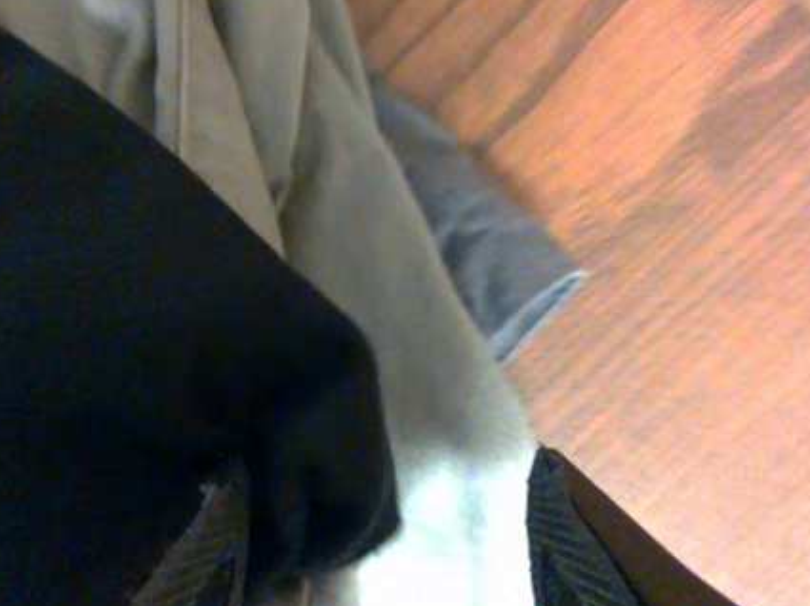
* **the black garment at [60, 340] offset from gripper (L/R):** Left 63 mm.
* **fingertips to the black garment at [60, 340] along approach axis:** 29 mm.
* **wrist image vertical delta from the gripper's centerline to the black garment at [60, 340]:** Up 11 mm.
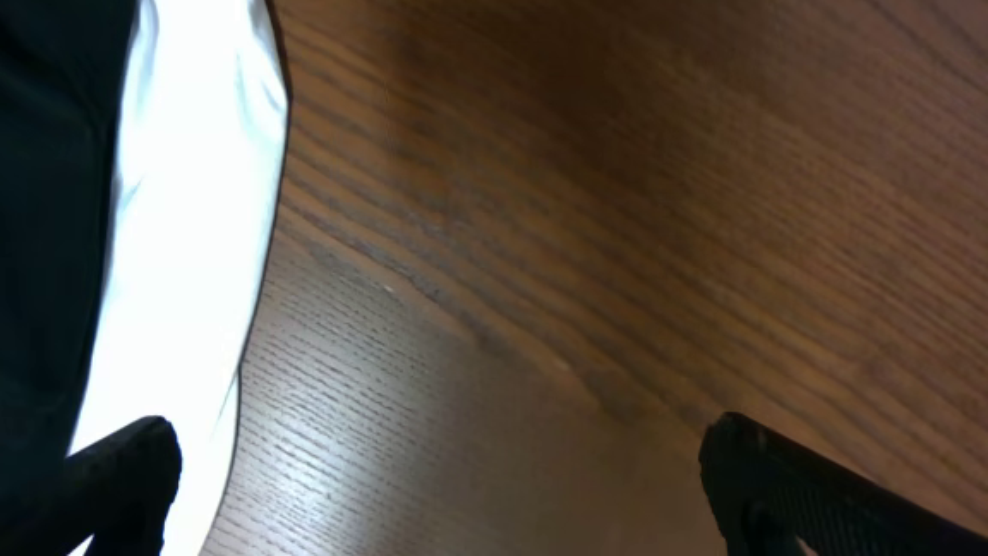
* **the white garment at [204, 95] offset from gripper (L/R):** Left 90 mm.
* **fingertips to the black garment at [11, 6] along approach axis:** 140 mm.
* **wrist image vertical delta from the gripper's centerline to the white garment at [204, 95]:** Up 32 mm.
